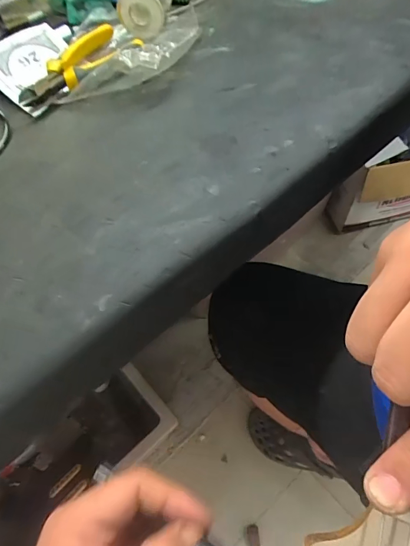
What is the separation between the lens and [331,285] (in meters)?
0.536

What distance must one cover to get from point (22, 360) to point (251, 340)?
37.0cm

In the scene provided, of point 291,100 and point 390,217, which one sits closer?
point 291,100

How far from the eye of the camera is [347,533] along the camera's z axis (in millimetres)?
157

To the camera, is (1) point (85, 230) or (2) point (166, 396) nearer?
(1) point (85, 230)

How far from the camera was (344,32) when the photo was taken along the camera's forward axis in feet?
1.456

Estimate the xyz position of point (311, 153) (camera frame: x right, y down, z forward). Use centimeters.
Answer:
(9.4, -10.6, 33.2)

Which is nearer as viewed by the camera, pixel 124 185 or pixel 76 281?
pixel 76 281

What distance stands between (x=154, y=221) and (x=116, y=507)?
19.8 centimetres

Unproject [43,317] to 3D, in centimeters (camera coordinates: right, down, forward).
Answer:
(-11.5, 3.2, 26.8)

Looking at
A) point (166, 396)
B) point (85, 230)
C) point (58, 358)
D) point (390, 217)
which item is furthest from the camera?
point (390, 217)

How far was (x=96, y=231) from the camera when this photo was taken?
304 millimetres

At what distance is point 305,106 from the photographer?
1.193ft

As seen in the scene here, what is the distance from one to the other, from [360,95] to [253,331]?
337 mm

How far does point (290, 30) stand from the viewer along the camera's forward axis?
446 millimetres

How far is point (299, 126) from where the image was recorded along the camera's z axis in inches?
13.82

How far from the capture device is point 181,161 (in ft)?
1.113

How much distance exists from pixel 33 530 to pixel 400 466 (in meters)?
0.740

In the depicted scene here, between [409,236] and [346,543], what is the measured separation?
0.427ft

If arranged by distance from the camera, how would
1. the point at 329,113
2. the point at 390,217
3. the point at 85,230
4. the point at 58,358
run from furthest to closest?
the point at 390,217
the point at 329,113
the point at 85,230
the point at 58,358

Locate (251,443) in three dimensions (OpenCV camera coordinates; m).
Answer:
(0.110, 0.409, 0.894)

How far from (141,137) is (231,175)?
10.1 cm

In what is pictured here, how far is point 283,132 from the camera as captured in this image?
34.6 centimetres
